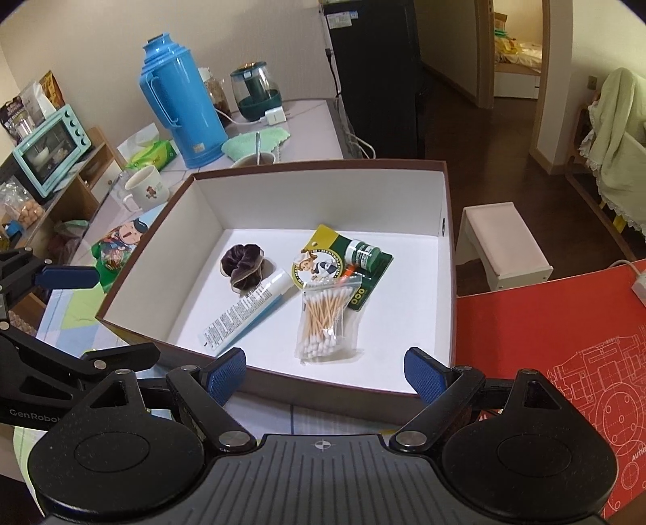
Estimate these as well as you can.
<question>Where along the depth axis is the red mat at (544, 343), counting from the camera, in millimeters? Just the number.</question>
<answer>338</answer>
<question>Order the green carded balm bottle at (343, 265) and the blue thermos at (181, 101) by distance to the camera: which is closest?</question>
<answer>green carded balm bottle</answer>
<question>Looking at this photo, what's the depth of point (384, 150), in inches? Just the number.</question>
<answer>42.4</answer>
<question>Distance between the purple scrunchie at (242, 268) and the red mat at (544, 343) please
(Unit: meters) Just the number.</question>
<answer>0.431</answer>
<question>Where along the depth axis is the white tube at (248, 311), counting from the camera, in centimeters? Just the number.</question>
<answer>34.1</answer>
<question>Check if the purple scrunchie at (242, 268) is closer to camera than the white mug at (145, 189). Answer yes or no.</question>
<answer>Yes.</answer>
